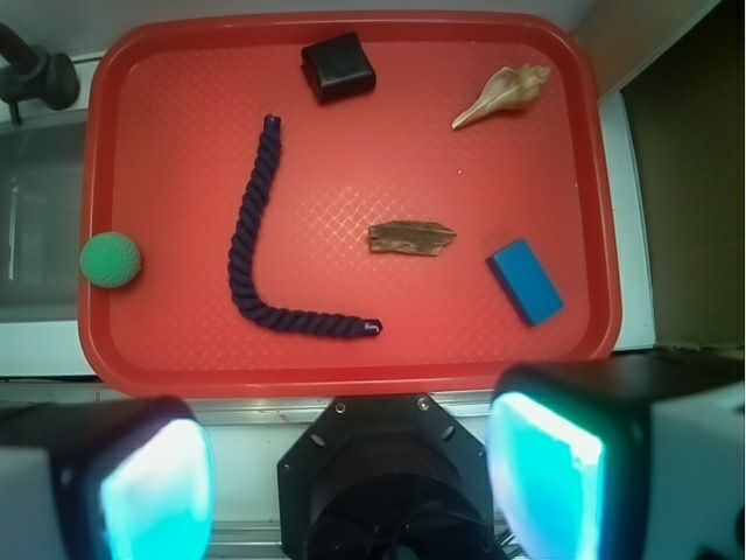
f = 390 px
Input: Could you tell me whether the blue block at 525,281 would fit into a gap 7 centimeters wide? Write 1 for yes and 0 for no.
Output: 1
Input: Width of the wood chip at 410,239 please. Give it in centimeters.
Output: It measures about 2.4 centimeters.
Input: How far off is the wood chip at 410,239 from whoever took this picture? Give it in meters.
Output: Roughly 0.270 meters from the viewpoint.
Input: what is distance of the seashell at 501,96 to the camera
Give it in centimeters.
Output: The seashell at 501,96 sits about 28.1 centimeters away.
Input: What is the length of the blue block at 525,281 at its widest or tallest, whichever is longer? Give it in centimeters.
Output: Estimated 6.0 centimeters.
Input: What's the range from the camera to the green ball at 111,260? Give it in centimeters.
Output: Somewhere near 25.2 centimeters.
